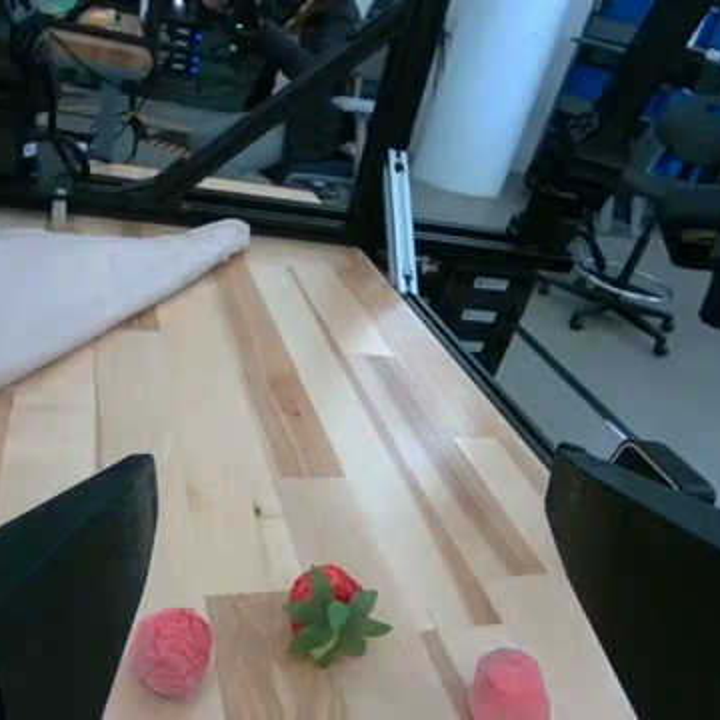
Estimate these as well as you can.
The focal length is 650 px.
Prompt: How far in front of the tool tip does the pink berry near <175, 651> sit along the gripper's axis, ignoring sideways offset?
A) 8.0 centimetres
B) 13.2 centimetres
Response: A

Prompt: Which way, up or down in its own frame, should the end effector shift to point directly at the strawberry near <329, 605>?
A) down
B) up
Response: A

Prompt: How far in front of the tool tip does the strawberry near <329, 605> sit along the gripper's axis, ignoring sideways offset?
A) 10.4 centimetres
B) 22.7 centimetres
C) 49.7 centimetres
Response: A

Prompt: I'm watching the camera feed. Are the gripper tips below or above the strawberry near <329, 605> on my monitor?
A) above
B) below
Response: A

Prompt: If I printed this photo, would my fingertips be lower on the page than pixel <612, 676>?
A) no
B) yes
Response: A

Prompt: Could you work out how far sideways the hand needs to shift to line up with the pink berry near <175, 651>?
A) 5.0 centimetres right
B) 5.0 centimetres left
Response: B

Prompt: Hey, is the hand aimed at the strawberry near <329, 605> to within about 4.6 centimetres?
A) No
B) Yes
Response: A

